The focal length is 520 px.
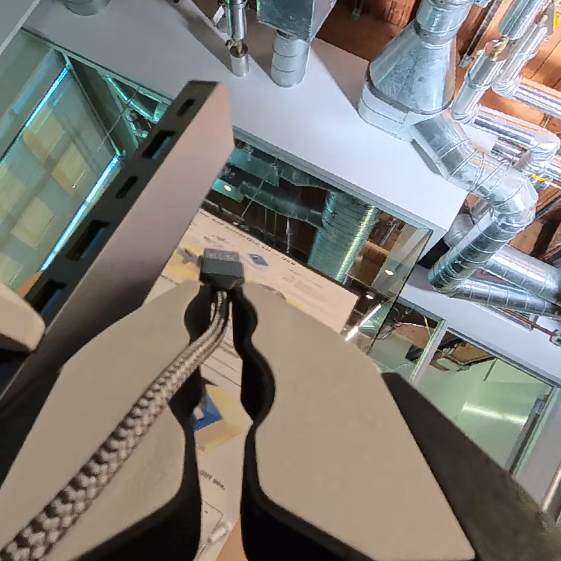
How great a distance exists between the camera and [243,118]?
3132 mm

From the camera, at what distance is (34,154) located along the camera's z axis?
4524mm

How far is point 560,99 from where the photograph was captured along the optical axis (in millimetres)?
2750

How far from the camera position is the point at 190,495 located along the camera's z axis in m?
0.071

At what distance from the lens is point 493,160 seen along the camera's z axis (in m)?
2.870
